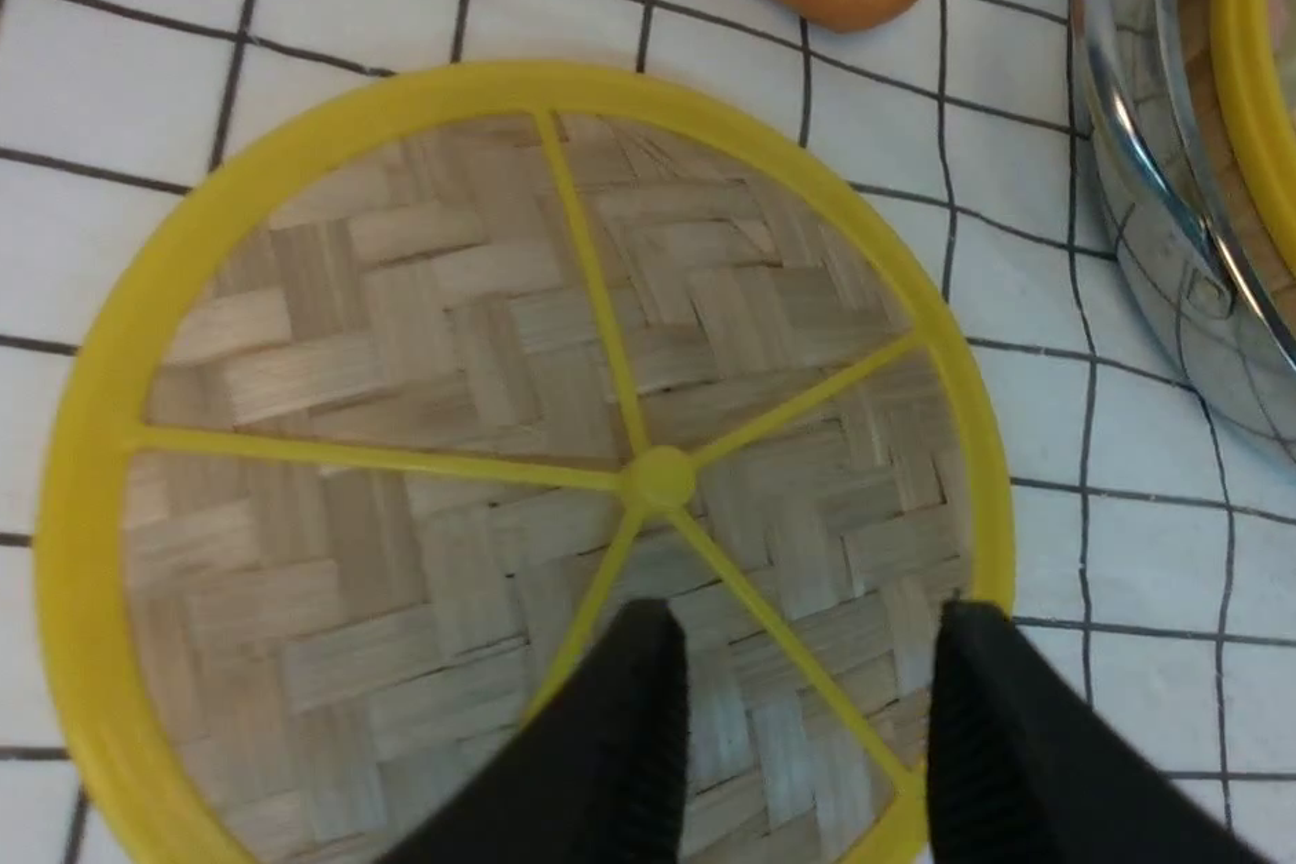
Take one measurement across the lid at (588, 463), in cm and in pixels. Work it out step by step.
Physical span ≈ 21.2 cm
Edge pixels: (46, 463), (1006, 463)
Span in pixels = 1006 - 46 = 960 px
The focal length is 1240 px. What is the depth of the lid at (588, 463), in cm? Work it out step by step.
Depth = focal length · physical span / span in pixels = 1240 · 21.2 / 960 = 27.4 cm
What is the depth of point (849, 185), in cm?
34.6
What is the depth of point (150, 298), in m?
0.245
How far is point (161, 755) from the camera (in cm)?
22.4
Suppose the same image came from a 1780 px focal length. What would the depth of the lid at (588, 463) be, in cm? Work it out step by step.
Depth = focal length · physical span / span in pixels = 1780 · 21.2 / 960 = 39.3 cm
